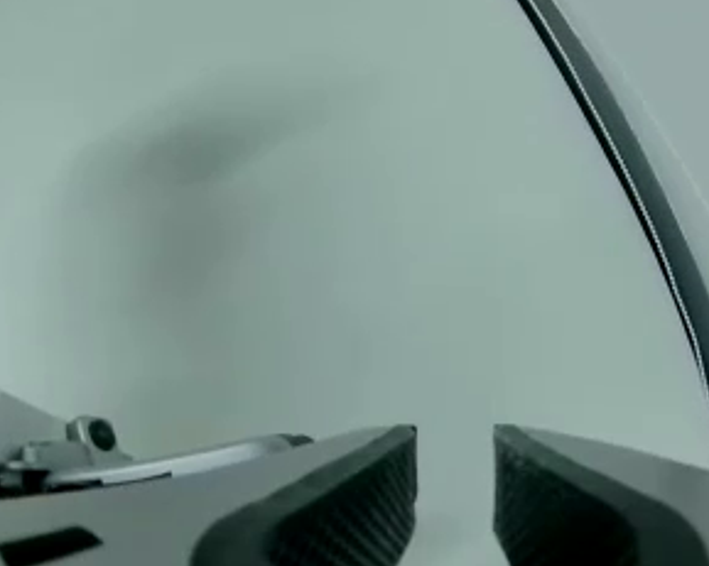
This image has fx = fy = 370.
1. What distance is the spot at [663, 148] from the camera at? (Unit: mm)
292
2. What's the camera depth reading for the spot at [631, 18]? (Unit: mm)
251
3. From the camera, how far is the spot at [668, 64]? (Unit: mm)
236
4. Depth estimate for the spot at [349, 537], please. (Unit: mm)
80
5. Is the spot at [668, 197] nearer than 680 mm to the camera or not? Reply YES or NO.
YES.
